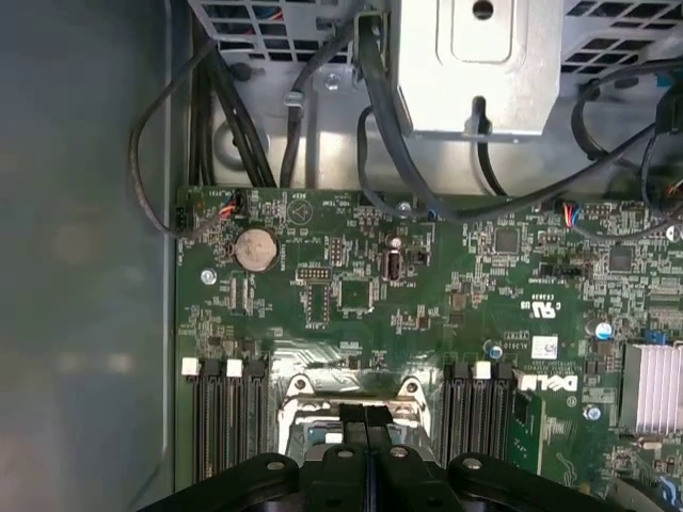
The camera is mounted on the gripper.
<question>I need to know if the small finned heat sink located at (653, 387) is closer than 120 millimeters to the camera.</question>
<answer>no</answer>
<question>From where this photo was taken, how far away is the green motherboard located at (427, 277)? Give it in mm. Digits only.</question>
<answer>211</answer>
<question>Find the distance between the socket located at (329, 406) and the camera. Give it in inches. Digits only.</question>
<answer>8.2</answer>
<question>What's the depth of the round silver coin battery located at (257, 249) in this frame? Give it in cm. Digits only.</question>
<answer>20.3</answer>
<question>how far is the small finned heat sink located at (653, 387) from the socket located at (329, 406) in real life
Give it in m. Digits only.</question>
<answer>0.159</answer>
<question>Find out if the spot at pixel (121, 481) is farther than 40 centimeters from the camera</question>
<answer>no</answer>
